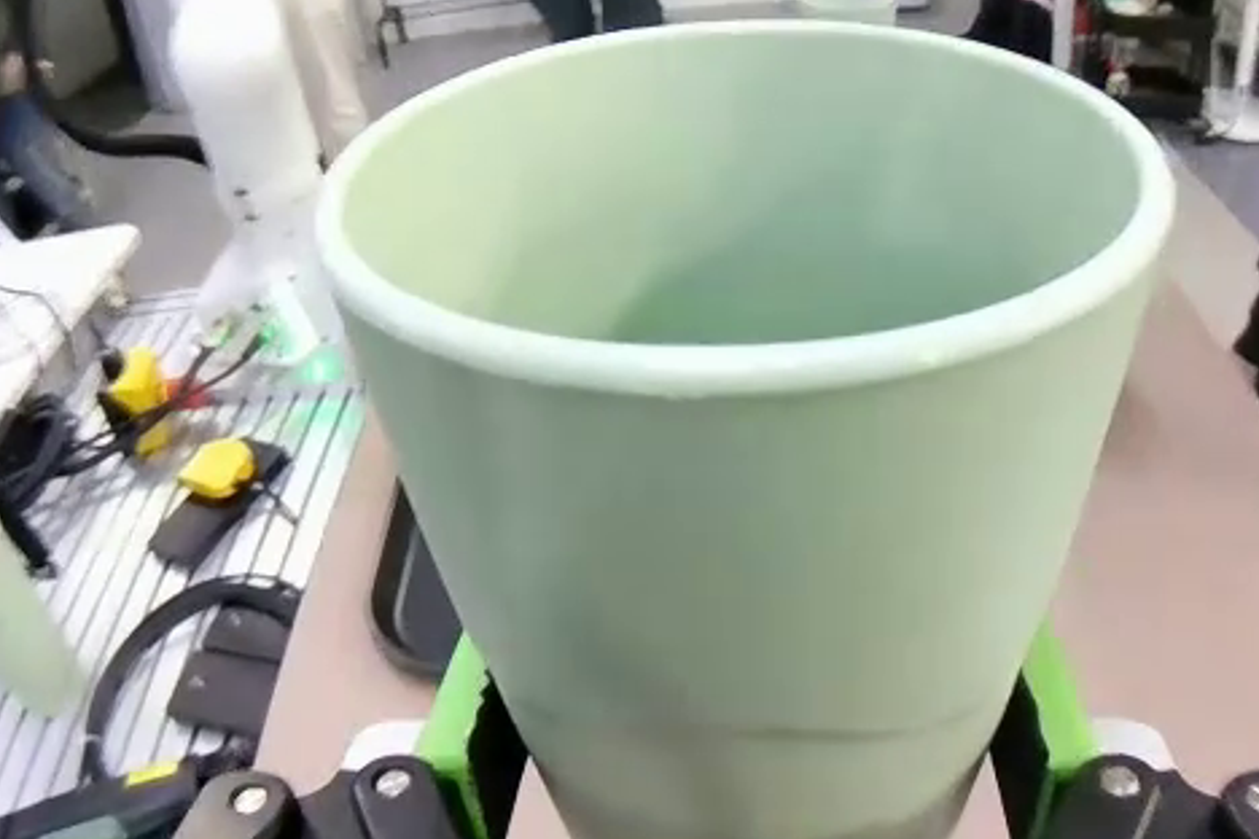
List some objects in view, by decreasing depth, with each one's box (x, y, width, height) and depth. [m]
- yellow and black tool: [97, 347, 78, 110]; 0.816 m
- yellow and black tool: [151, 438, 140, 135]; 0.769 m
- black tray: [369, 484, 94, 196]; 0.487 m

